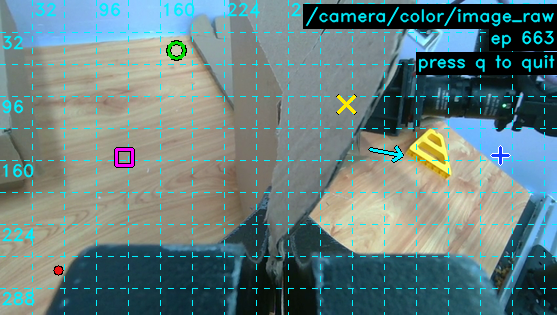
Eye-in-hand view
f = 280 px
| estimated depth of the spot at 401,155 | 573mm |
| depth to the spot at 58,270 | 274mm |
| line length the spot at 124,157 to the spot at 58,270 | 151mm |
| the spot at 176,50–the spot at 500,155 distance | 789mm |
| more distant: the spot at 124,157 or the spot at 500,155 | the spot at 500,155 |
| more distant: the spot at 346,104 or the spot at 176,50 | the spot at 176,50 |
